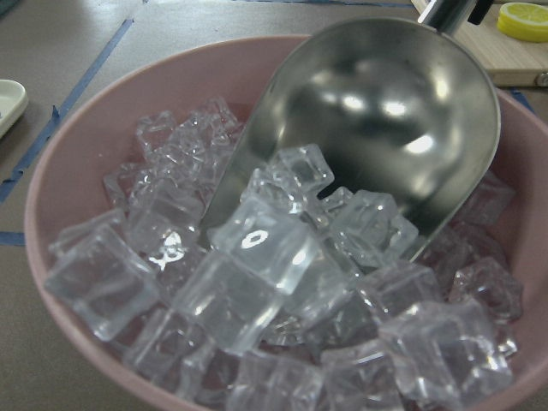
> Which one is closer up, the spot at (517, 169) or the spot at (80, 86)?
spot at (517, 169)
